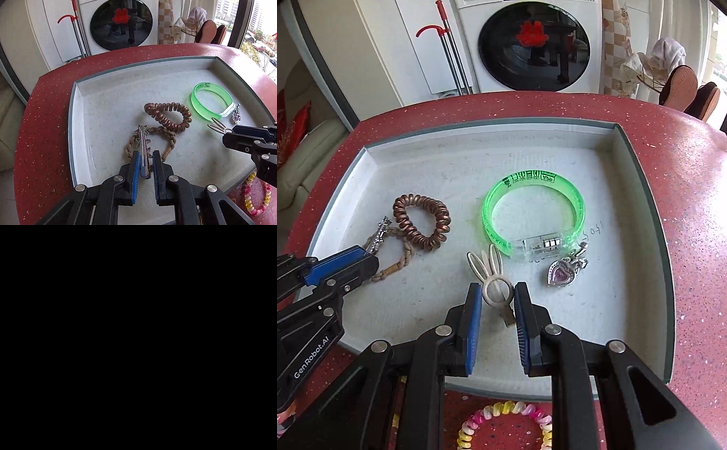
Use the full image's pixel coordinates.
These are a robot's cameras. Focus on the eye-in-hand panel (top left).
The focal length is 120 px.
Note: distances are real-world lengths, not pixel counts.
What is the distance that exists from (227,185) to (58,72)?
430 mm

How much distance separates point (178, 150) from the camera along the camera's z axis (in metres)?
0.14

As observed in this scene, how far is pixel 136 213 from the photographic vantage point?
3.90 inches

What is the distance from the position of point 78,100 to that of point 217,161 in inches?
8.48

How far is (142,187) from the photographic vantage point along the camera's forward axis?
4.58 inches

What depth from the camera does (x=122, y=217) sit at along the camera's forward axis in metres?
0.10

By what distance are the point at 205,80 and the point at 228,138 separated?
0.439ft

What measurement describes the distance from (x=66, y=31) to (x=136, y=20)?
563mm

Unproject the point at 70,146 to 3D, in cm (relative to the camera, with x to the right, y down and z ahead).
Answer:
(-7.4, 3.5, 11.7)

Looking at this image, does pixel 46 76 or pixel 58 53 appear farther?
pixel 58 53

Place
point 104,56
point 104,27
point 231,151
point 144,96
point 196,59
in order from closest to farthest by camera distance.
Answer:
point 231,151, point 144,96, point 196,59, point 104,56, point 104,27

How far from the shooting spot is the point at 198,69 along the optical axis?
0.765ft

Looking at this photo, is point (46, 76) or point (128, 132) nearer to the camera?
point (128, 132)

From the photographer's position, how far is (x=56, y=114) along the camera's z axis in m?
0.19

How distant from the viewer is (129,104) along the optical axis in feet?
0.61

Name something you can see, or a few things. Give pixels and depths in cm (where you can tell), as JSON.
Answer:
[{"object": "silver star hair clip", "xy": [143, 143], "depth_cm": 13.3}, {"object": "grey tray", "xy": [72, 113], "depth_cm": 14.8}, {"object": "braided tan bracelet", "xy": [170, 135]}, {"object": "washing machine", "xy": [119, 16], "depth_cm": 73.5}]

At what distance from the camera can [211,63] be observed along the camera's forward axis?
22.8 centimetres

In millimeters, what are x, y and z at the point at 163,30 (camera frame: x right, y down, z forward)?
(222, -790, 983)
